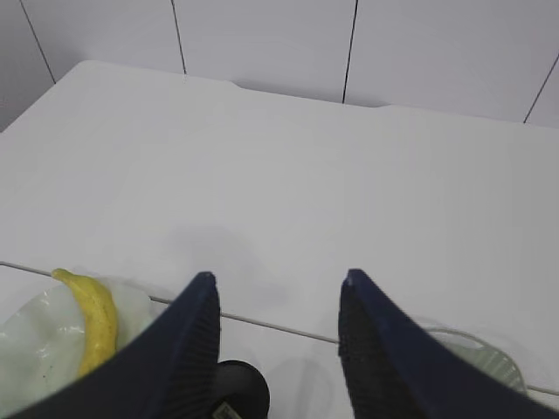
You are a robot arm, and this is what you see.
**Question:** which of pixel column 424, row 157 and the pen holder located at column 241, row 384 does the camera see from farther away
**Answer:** Pixel column 424, row 157.

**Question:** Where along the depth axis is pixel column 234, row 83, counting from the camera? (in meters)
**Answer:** ~1.049 m.

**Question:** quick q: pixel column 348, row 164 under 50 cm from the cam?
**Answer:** No.

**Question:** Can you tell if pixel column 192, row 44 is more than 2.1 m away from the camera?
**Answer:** No.

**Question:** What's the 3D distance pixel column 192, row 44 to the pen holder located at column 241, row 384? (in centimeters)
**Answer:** ~76.4 cm.

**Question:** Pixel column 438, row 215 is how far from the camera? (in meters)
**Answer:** ~0.759 m.

